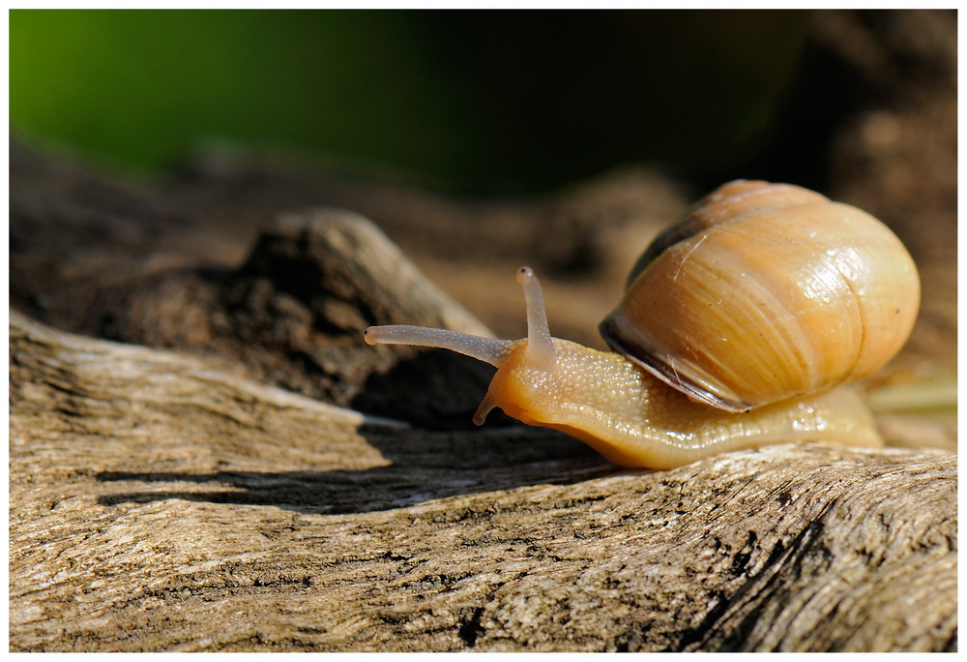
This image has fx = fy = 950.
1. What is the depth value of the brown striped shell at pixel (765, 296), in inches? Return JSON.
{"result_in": 2.4}
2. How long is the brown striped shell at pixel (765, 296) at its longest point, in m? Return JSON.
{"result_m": 0.021}
